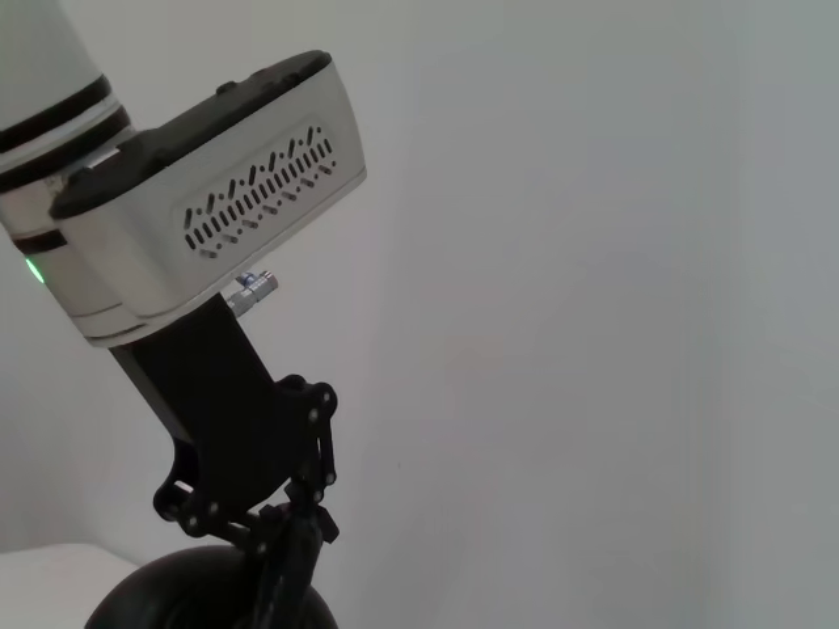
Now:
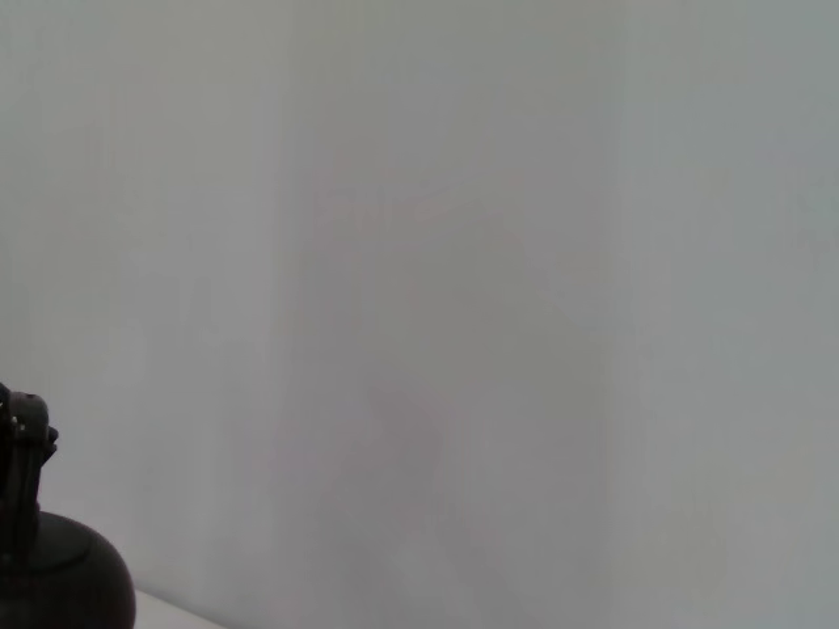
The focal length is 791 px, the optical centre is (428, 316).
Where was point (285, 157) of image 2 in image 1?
[395, 181]
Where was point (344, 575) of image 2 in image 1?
[435, 601]
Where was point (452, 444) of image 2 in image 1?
[556, 473]
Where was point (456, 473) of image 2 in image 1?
[559, 503]
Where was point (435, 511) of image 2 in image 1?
[535, 541]
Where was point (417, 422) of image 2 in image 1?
[519, 448]
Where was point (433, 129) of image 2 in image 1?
[549, 155]
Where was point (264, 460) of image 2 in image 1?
[357, 479]
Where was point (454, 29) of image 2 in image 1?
[576, 58]
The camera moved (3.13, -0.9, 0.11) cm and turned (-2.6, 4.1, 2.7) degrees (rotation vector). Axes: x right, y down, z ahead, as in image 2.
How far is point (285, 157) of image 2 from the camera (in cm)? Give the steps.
Same point in image 1: (395, 181)
Lens distortion: small
With the camera's turn undone = (395, 181) rotated by (2.6, -4.1, -2.7) degrees = (330, 146)
Shift in x = 330 − 285 = 45 px
Pixels from centre = 330 − 428 = -98 px
Depth = (focal length × move right − pixels from centre × move ahead) / shift = (791 × 3.13 − (-98) × 0.11) / 45 = (2475.83 − (-10.78)) / 45 = 2486.61 / 45 = 55.3 cm
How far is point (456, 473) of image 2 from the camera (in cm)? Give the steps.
Same point in image 1: (559, 503)
Lens distortion: small
With the camera's turn undone = (559, 503) rotated by (2.6, -4.1, -2.7) degrees = (508, 459)
Shift in x = 508 − 456 = 52 px
Pixels from centre = 508 − 428 = 80 px
Depth = (focal length × move right − pixels from centre × move ahead) / shift = (791 × 3.13 − 80 × 0.11) / 52 = (2475.83 − 8.8) / 52 = 2467.03 / 52 = 47.4 cm
